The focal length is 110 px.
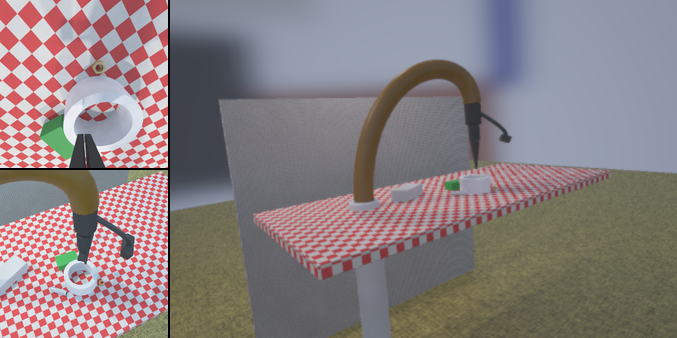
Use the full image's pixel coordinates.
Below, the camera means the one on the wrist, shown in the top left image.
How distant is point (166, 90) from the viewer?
191 mm

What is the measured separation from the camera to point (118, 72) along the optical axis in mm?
169

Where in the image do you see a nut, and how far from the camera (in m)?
(101, 69), 0.160 m

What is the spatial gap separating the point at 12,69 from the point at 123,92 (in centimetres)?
15.0

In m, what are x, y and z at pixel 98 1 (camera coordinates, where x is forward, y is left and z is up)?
(0.129, -0.017, 0.094)

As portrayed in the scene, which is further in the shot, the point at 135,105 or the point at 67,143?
the point at 67,143

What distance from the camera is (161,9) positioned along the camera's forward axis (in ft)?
0.456

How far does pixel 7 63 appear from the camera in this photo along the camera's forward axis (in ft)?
0.482

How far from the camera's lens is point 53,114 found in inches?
7.52

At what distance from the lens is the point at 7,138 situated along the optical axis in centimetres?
20.5

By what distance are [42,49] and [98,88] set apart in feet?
0.290

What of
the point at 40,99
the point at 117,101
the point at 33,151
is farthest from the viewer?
the point at 33,151

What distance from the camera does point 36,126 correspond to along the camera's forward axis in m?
0.199

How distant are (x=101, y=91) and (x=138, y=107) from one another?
0.166ft

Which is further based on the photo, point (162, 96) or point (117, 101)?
point (162, 96)

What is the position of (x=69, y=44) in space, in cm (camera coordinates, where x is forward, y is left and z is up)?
(14.5, 1.9, 5.1)

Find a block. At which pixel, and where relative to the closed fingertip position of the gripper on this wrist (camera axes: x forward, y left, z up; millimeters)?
(57, 137), offset (56, 42, -30)

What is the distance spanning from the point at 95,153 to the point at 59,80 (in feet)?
0.342

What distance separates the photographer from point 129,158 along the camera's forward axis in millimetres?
263
